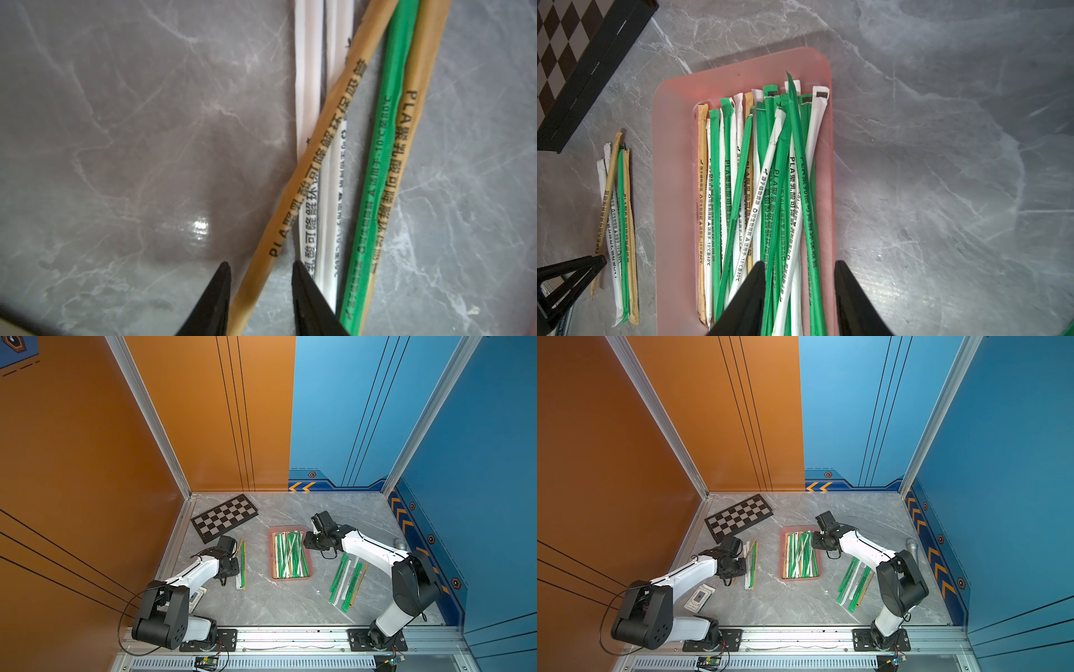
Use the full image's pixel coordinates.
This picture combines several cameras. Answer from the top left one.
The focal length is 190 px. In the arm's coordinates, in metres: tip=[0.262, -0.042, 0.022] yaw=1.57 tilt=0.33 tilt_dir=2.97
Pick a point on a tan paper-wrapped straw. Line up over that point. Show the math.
Tan paper-wrapped straw: pixel (320, 145)
Where the gripper would land: (264, 271)
Error right in the picture ≈ 0.024 m
Error up in the picture ≈ 0.060 m
Picture right, in the arm's axes = (cos(yaw), sin(yaw)) = (cos(1.57), sin(1.57)) = (0.001, 1.000)
Picture up, in the arm's axes = (-sin(yaw), cos(yaw)) = (-1.000, 0.001)
Move = error right × picture right + error up × picture up = 0.024 × (0.001, 1.000) + 0.060 × (-1.000, 0.001) = (-0.060, 0.024) m
New position = tip + move = (0.262, -0.042) + (-0.060, 0.024) = (0.202, -0.018) m
Length of the move = √((-0.060)² + 0.024²) = 0.065 m
Lined up before moving (within 0.02 m)? 0.065 ≥ 0.02, so no
